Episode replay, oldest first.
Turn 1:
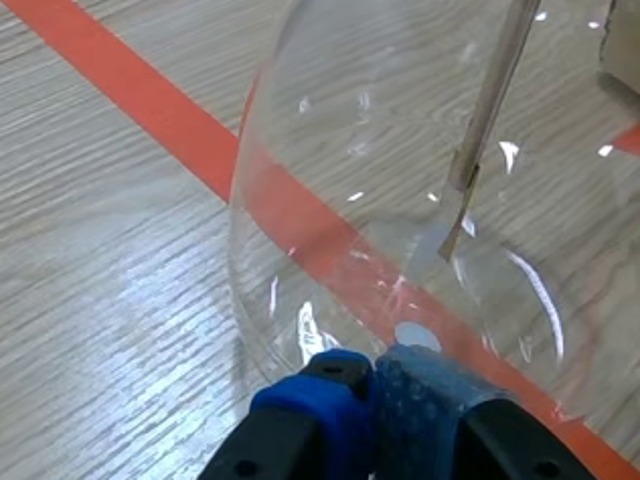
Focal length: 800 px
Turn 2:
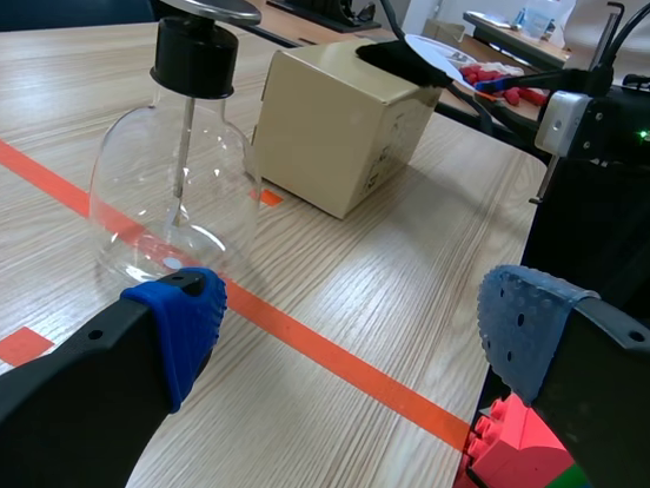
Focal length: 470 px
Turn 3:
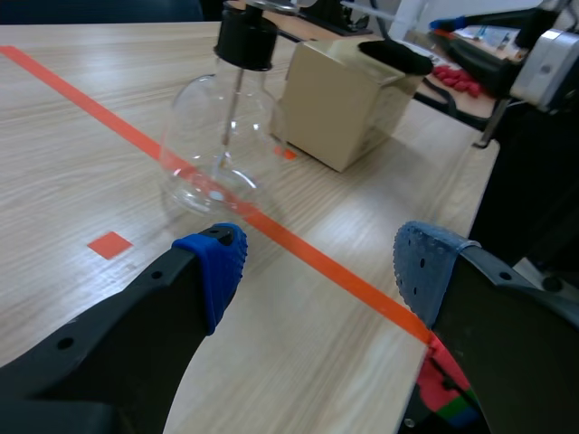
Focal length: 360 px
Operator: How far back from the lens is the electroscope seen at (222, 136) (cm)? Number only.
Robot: 23.9
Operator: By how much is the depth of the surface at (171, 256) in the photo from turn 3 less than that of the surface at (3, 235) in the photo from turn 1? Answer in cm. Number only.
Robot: 10.5
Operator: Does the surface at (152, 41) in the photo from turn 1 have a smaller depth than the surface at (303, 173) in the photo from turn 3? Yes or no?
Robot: Yes
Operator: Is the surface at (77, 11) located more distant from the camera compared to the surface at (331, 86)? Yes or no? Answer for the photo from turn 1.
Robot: Yes
